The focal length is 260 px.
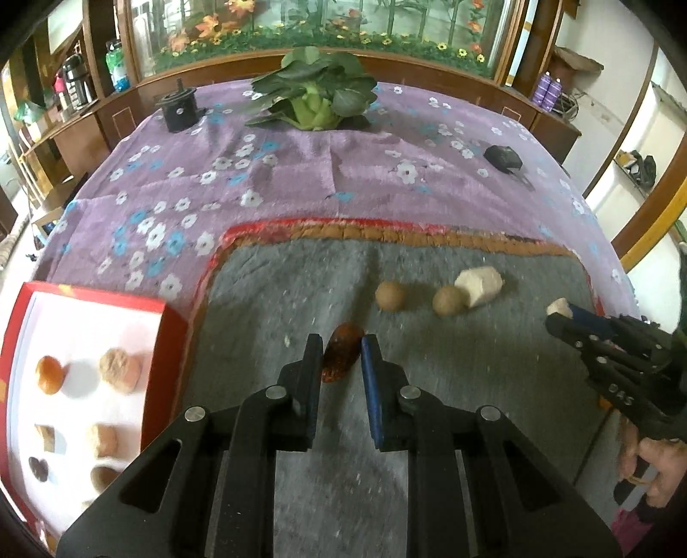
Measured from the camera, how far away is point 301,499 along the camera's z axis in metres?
0.11

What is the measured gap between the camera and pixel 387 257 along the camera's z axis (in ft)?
0.65

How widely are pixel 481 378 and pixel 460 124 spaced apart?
443 mm

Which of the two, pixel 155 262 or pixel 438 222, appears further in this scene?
pixel 438 222

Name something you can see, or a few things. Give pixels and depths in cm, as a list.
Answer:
- red-rimmed white tray (172,344): 13.6 cm
- grey mat (430,365): 16.0 cm
- purple cloth (301,172): 25.7 cm
- leafy green vegetable (314,95): 26.3 cm

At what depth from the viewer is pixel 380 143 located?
292mm

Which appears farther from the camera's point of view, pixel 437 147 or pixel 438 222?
pixel 437 147

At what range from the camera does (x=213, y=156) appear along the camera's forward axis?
0.27m

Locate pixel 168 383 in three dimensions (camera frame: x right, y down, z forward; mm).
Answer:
(-103, 62, 126)

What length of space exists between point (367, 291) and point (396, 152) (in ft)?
0.65

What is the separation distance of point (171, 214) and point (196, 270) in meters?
0.08

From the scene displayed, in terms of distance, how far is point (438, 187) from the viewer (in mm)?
259

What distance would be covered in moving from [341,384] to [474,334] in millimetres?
103

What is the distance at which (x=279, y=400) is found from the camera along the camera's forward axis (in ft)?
0.24

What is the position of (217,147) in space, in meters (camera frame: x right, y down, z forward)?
(-0.159, -0.173, 0.285)

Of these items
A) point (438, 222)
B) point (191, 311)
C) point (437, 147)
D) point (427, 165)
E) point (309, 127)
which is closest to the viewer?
point (191, 311)

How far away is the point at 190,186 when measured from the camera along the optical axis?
0.24m

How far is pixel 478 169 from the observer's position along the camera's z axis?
0.30 meters
